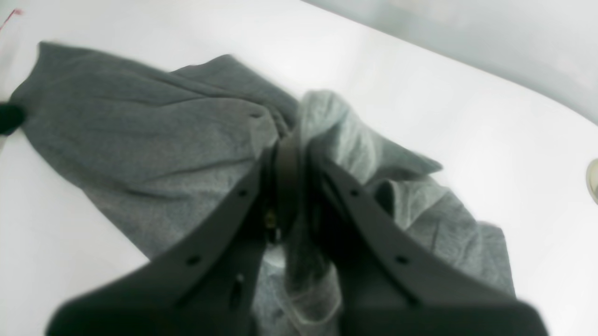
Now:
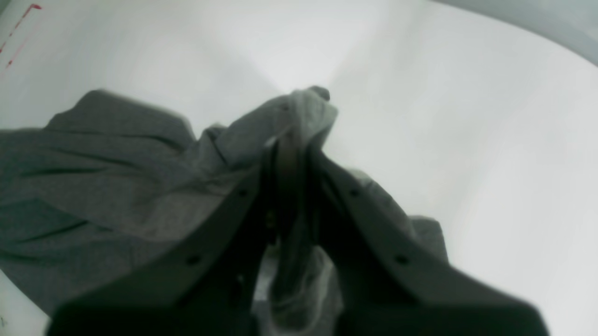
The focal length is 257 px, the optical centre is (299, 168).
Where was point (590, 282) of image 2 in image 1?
[516, 287]
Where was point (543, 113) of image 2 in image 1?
[486, 141]
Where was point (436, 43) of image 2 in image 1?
[401, 73]
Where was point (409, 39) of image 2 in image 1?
[378, 68]
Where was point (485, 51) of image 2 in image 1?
[442, 83]
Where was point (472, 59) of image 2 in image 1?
[431, 90]
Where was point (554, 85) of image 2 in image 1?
[496, 117]
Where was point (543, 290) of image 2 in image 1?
hidden
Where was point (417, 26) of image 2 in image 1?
[385, 57]
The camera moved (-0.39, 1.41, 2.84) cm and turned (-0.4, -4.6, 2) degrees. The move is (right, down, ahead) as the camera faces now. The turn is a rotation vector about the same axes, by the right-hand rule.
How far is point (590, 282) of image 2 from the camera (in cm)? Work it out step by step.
Same point in image 1: (516, 287)
Lens distortion: too large to triangulate
Estimated depth: about 22.4 cm
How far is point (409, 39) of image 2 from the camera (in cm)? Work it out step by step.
Same point in image 1: (378, 68)
Lens distortion: small
Without the rotation = (378, 68) rotated by (0.4, 4.6, -2) degrees = (398, 60)
Disparity in y = 60 - 39 = 21 px
Pixels from centre = 60 - 168 = -108 px
Depth = (focal length * move down - pixels from centre * move ahead) / disparity = (257 * 1.41 - (-108) * 2.84) / 21 = (362.37 - (-306.72)) / 21 = 669.09 / 21 = 31.9 cm
